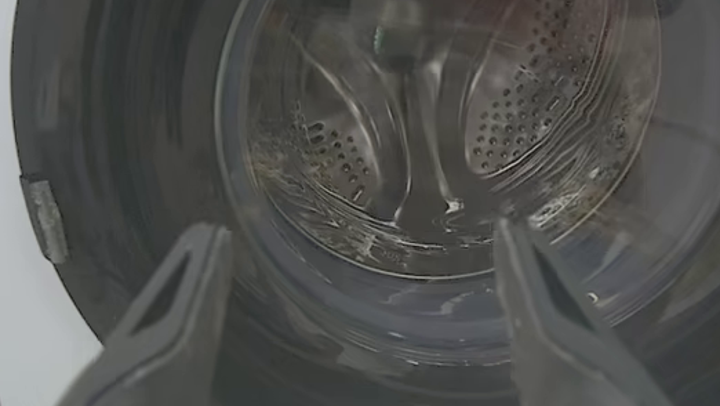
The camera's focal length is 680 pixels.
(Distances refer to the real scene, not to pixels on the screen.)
Distance (the point at (x=437, y=129), the point at (x=308, y=185)):
9.2 centimeters.
the point at (x=600, y=189) distance from the point at (x=386, y=228):
15.0 centimeters.
d(the point at (x=673, y=144), the point at (x=300, y=53)):
24.2 centimeters.
